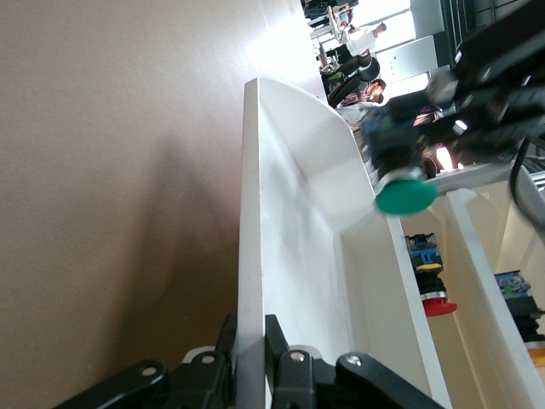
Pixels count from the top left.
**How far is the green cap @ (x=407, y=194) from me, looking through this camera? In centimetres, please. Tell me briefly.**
Depth: 26.2 cm.

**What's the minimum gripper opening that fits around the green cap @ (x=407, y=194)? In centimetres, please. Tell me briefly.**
4.7 cm or so.

